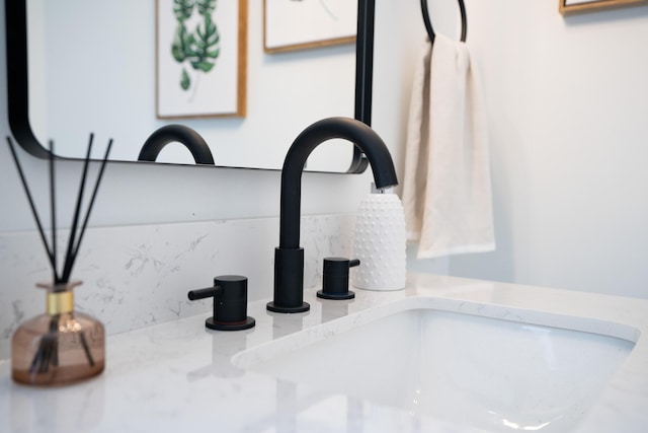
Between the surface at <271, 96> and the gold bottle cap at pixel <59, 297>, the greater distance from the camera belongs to the surface at <271, 96>.
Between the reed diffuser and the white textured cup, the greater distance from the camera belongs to the white textured cup.
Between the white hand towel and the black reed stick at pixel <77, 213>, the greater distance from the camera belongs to the white hand towel.
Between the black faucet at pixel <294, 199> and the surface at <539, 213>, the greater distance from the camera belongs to the surface at <539, 213>.
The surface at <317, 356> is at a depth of 38in.
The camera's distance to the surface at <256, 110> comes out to 43in.
